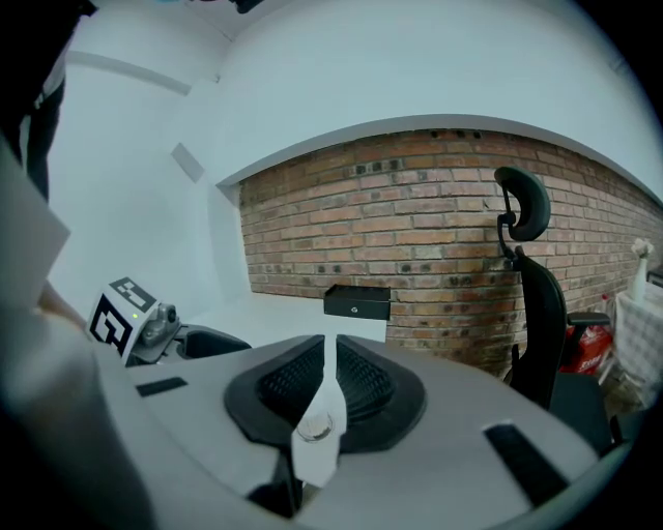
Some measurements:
### Does the point at 442,231 appear deeper in the image than the point at 220,339?
Yes

### What is the direct line distance between the point at 220,339 and the point at 442,231 (cm)? Leave out the unit.
69.9

### Give me the depth of the point at 461,233. [cm] Leave out the unit.
48.2

### Is the point at 309,389 at a shallower depth than the point at 291,135?
Yes

### Estimate the true distance between the point at 252,126 and the point at 291,135. [cm] Leave out the unit.
26.5

### Let me know the depth of the point at 252,126. [cm] Leave out the unit.
55.4

### Compute the depth of the point at 244,186 in camera coordinates. [cm] Leave out the unit.
80.8

